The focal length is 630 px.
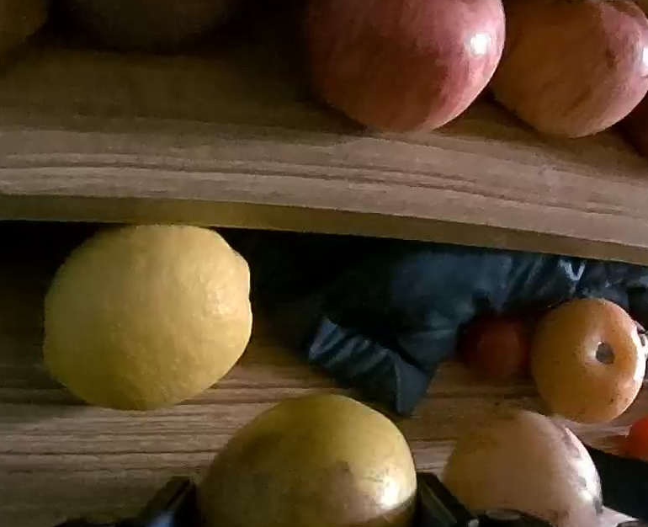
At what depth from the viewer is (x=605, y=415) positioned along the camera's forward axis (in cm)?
21.1

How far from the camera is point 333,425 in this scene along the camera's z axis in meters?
0.126

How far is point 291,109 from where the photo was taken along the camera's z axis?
0.181 metres

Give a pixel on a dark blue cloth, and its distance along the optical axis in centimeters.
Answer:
(464, 303), 20.7 centimeters

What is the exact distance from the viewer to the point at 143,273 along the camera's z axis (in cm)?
15.2

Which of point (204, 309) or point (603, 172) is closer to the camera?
point (204, 309)

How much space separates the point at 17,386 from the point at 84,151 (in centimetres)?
7.7

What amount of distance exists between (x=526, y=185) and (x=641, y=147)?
0.258 ft

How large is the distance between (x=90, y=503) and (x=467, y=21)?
0.550ft

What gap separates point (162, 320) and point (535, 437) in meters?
0.103

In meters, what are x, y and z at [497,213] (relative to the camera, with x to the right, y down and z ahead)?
(0.053, -0.016, 0.186)

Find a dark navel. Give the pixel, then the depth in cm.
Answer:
(606,352), 21.1 cm

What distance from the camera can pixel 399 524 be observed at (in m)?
0.119

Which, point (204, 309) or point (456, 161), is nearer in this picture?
point (204, 309)

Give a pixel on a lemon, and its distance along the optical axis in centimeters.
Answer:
[149, 316], 15.2 centimeters

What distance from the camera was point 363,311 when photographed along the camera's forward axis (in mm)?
201

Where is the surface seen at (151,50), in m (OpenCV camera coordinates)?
(-0.050, -0.063, 0.172)

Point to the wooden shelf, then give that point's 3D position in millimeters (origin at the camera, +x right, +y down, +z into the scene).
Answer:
(212, 160), at (-29, -27, 162)

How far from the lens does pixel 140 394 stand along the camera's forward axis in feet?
0.515

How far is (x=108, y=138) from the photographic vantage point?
0.155 m

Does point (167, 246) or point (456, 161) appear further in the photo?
point (456, 161)

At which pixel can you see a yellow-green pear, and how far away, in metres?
[309,518], 0.113 metres
